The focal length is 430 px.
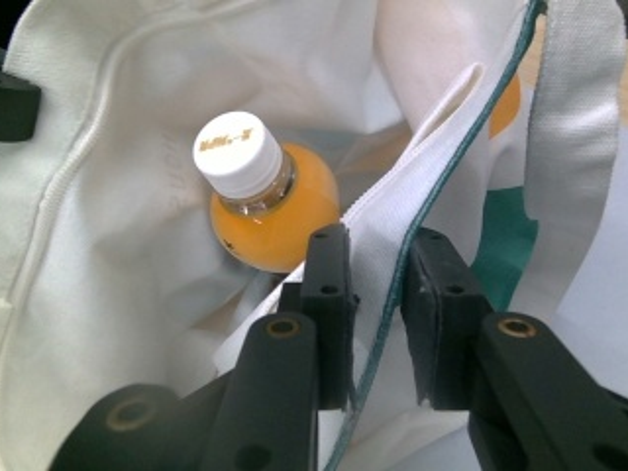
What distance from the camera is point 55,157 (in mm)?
149

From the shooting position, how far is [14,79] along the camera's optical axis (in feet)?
0.458

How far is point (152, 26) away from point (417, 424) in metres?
0.225

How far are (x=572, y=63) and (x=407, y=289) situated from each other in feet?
0.203

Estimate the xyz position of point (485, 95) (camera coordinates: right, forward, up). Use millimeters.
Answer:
(38, 92, 31)

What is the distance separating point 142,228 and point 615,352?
0.260 m

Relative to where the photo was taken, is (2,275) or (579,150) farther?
(2,275)

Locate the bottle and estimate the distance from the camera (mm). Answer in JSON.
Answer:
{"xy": [261, 197], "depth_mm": 169}

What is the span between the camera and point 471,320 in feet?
0.250

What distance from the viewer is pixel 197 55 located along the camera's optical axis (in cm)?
16.8

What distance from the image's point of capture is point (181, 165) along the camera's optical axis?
19.4 centimetres

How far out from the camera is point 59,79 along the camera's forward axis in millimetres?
140

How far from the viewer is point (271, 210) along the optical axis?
0.177 metres

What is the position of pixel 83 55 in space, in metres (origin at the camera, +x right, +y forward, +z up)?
(-0.071, 0.136, 0.056)

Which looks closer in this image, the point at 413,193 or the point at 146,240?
the point at 413,193

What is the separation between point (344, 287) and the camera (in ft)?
0.265

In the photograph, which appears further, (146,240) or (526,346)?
(146,240)

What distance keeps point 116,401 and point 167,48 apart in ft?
0.442

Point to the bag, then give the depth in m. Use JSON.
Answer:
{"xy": [101, 295], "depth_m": 0.184}
